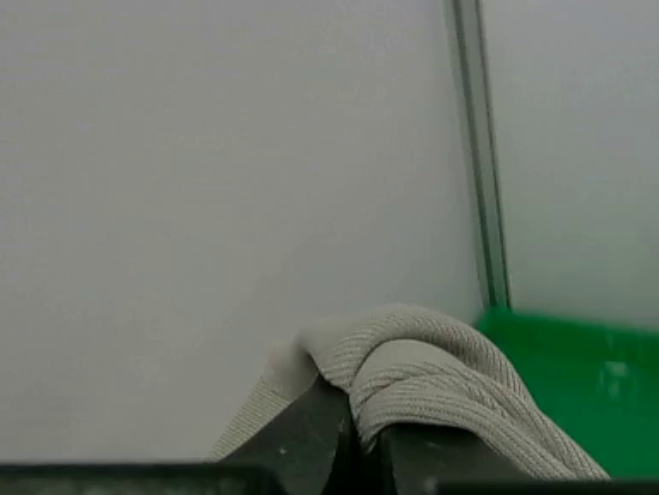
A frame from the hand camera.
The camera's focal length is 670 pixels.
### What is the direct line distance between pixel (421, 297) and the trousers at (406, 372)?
Looks like 23.8 inches.

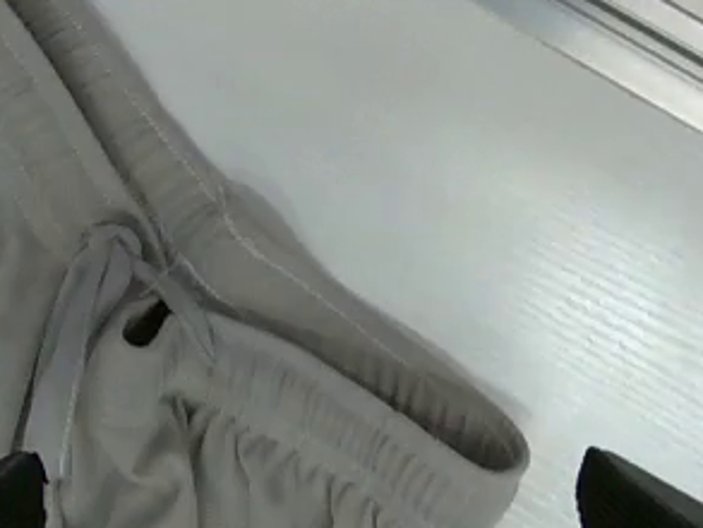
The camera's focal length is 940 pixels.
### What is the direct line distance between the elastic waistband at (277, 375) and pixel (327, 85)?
Looks like 3.8 inches.

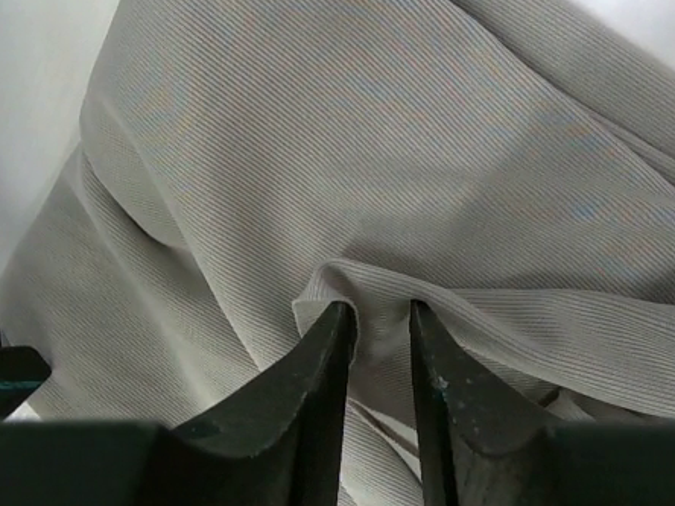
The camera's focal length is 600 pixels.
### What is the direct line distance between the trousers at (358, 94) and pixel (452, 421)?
Looks like 3.6 inches.

